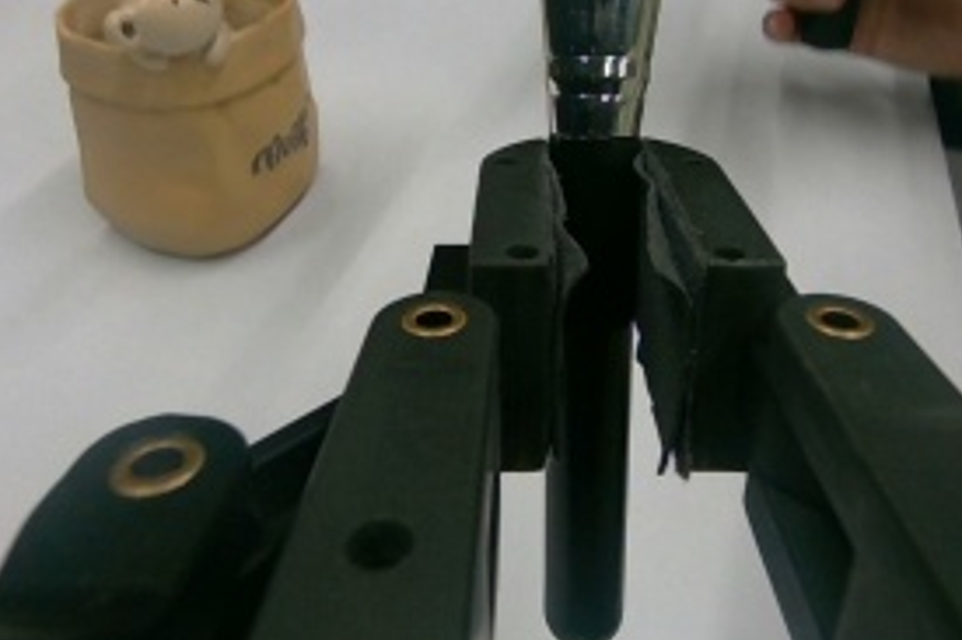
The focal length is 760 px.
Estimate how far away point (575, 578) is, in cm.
10.2
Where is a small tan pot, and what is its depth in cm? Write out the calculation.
Position in the image: (197, 131)
Edge pixels: (80, 131), (310, 85)
Apparent size = √((310 − 80)² + (131 − 85)²) = 235 px
Actual size ≈ 7.5 cm
Depth = focal length × actual size / apparent size = 760 × 7.5 / 235 = 24.3 cm
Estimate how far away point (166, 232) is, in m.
0.258
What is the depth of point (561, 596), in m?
0.104
